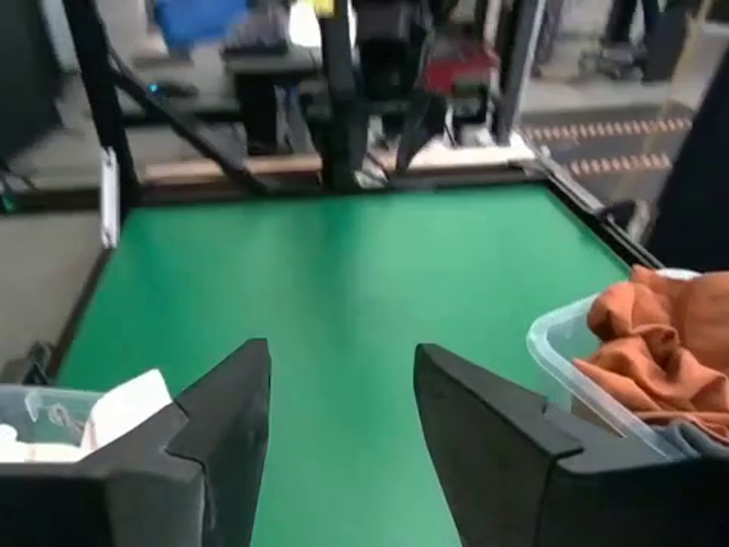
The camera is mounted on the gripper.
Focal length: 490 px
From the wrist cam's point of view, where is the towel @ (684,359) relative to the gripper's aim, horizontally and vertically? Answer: Needs 24 cm to the right and 10 cm down to point at the towel @ (684,359).
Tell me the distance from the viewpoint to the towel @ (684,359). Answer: About 31 cm.
